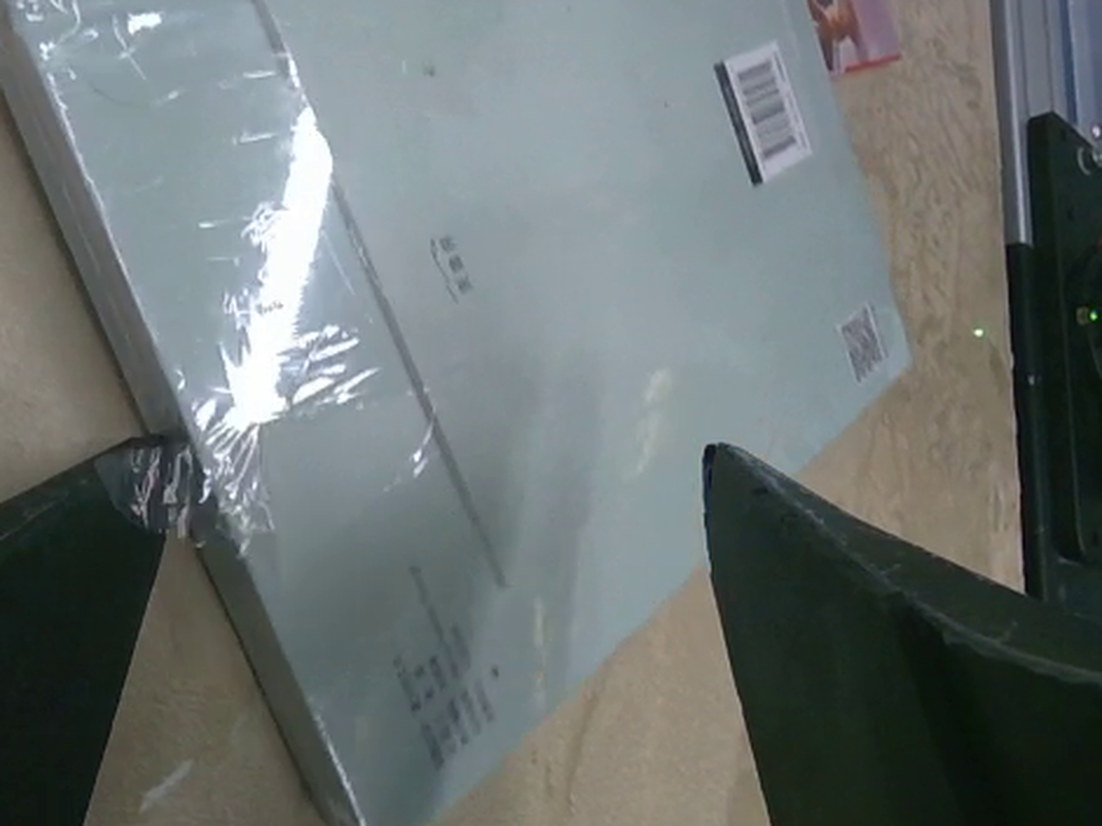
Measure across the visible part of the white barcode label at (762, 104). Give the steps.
Real span ~ 3.2 cm
Opposite edges: (745, 51), (784, 169)
Span in the image = sqrt((784 - 745)**2 + (169 - 51)**2) = 124 px
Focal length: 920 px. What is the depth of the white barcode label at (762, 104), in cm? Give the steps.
Distance = focal length * real span / span in the image = 920 * 3.2 / 124 = 23.7 cm
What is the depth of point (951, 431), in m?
0.330
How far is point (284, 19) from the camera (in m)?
0.151
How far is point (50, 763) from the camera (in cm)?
10.7
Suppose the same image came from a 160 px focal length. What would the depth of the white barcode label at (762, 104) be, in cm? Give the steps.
Distance = focal length * real span / span in the image = 160 * 3.2 / 124 = 4.1 cm
